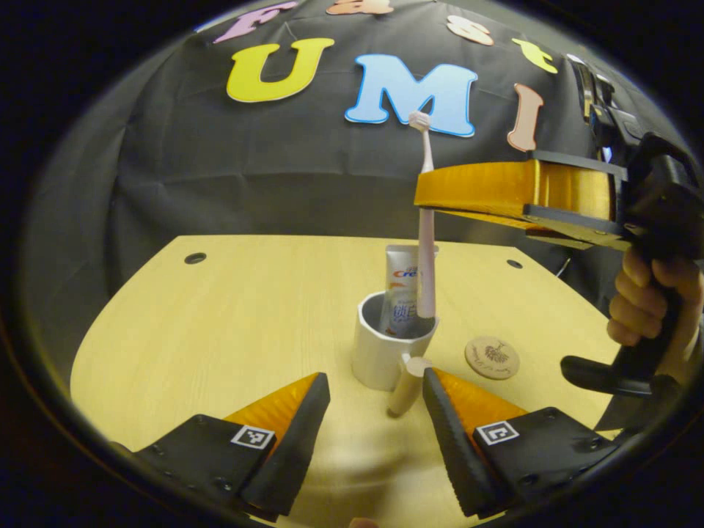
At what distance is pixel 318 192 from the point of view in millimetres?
657

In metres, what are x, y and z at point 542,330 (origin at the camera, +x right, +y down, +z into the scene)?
(0.411, 0.163, 0.367)

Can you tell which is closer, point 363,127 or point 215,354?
point 215,354

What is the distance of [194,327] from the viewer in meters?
0.313

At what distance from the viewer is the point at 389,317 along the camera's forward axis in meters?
0.243

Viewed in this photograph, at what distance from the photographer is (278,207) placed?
2.201 ft

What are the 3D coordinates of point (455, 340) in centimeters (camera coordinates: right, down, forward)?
(17.4, 14.8, 35.1)

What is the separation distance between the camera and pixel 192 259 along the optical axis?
50.9 centimetres

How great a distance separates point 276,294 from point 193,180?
55.2cm

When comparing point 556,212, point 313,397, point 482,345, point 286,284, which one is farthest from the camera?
point 286,284

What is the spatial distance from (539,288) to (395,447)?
64.1 centimetres

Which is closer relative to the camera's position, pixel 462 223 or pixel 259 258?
pixel 259 258

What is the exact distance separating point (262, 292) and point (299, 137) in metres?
0.488

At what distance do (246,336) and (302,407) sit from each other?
0.262 meters

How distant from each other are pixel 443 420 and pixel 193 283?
51.2 cm

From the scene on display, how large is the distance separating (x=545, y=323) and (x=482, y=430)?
0.518m

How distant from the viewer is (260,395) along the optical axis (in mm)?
231

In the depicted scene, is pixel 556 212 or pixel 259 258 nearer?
pixel 556 212

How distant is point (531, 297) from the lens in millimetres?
486

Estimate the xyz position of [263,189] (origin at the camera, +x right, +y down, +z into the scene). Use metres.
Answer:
(-0.268, -0.252, 0.638)

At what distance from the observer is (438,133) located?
59.9 cm

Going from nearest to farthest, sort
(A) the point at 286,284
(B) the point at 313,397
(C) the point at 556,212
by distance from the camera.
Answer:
(C) the point at 556,212, (B) the point at 313,397, (A) the point at 286,284

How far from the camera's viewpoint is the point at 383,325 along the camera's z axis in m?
0.254
